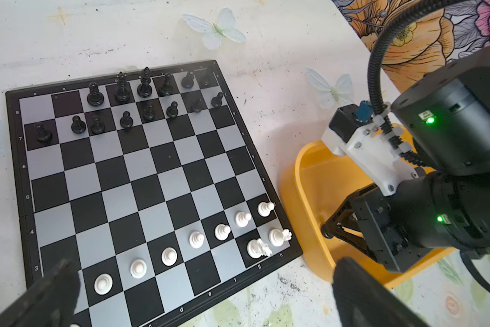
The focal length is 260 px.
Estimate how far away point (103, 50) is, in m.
0.394
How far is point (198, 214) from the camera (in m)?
0.308
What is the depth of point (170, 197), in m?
0.308
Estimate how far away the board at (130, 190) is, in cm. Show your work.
Physical span ≈ 28.8 cm
Edge pixels: (83, 79), (186, 320)
Apparent span = sqrt((186 - 83)^2 + (320 - 79)^2) = 262 px
Distance = focal length * physical span / apparent span = 260 * 28.8 / 262 = 28.6 cm
